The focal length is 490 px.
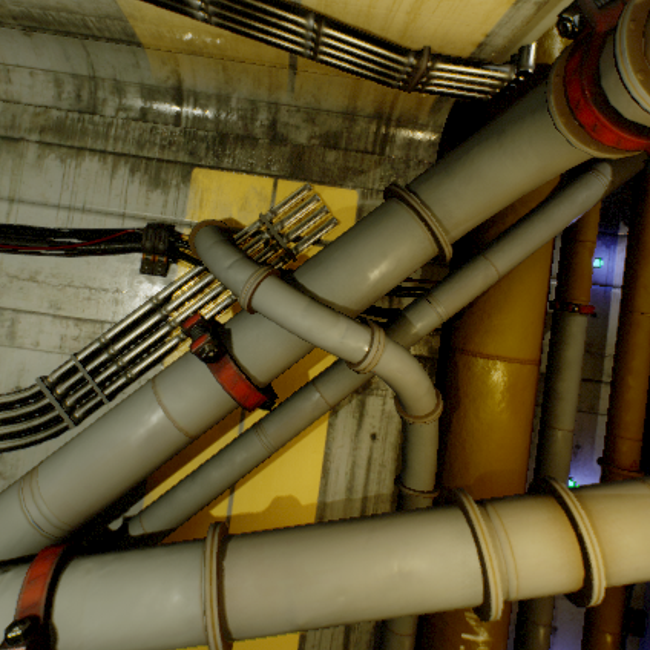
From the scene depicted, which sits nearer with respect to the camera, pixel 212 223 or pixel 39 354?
pixel 212 223

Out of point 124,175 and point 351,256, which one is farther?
point 124,175

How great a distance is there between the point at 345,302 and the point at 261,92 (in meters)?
1.74

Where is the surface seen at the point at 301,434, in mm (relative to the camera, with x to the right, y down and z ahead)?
(-197, 811, 3907)

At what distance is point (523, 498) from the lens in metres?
3.05

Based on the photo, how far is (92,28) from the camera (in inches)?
114

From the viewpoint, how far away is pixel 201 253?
127 inches

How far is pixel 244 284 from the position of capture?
2900mm

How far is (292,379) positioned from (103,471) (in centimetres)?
143

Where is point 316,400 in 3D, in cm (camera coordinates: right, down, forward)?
(-7, 50, 348)

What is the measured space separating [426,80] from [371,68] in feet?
1.22

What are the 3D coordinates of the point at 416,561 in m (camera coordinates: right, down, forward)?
(0.46, 1.21, 2.80)

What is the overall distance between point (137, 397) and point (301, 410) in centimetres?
109

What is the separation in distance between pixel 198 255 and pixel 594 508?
9.16ft

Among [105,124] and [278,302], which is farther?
[105,124]

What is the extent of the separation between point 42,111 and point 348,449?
3.53 meters

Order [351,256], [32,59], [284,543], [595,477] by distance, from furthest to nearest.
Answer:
[595,477], [32,59], [351,256], [284,543]

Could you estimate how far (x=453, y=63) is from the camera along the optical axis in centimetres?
273

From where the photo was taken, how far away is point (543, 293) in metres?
3.77

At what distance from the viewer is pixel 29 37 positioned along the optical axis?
122 inches

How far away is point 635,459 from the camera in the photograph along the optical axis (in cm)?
420

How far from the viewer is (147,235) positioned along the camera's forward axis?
3531 millimetres

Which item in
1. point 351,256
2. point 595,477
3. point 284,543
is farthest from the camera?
point 595,477
